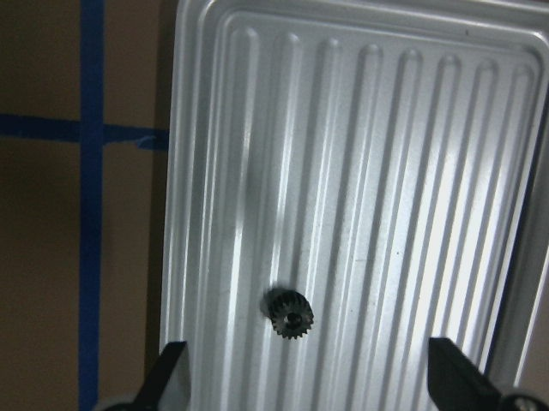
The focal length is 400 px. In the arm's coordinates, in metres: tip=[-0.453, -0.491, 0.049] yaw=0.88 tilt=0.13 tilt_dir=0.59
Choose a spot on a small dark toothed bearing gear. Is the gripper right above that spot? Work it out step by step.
Small dark toothed bearing gear: pixel (290, 312)
Where the gripper would land: (289, 308)
Offset right in the picture: about 0.000 m
Offset up in the picture: about -0.003 m
Picture right, in the arm's axes = (cos(yaw), sin(yaw)) = (cos(0.88), sin(0.88)) = (0.637, 0.771)
Picture up, in the arm's axes = (-sin(yaw), cos(yaw)) = (-0.771, 0.637)
Move = offset right * picture right + offset up * picture up = 0.000 * (0.637, 0.771) + (-0.003) * (-0.771, 0.637) = (0.002, -0.002) m
New position = tip + move = (-0.453, -0.491) + (0.002, -0.002) = (-0.451, -0.493) m
Distance to move = sqrt(0.002^2 + (-0.002)^2) = 0.003 m
Lined up (within 0.02 m)? 0.003 < 0.02, so yes
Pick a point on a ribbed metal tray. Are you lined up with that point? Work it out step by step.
Ribbed metal tray: pixel (353, 139)
Where the gripper would land: (289, 308)
Offset right in the picture: about 0.036 m
Offset up in the picture: about 0.083 m
Picture right, in the arm's axes = (cos(yaw), sin(yaw)) = (cos(0.88), sin(0.88)) = (0.637, 0.771)
Picture up, in the arm's axes = (-sin(yaw), cos(yaw)) = (-0.771, 0.637)
Move = offset right * picture right + offset up * picture up = 0.036 * (0.637, 0.771) + 0.083 * (-0.771, 0.637) = (-0.041, 0.081) m
New position = tip + move = (-0.453, -0.491) + (-0.041, 0.081) = (-0.494, -0.410) m
Distance to move = sqrt((-0.041)^2 + 0.081^2) = 0.091 m
Lined up (within 0.02 m)? 0.091 >= 0.02, so no
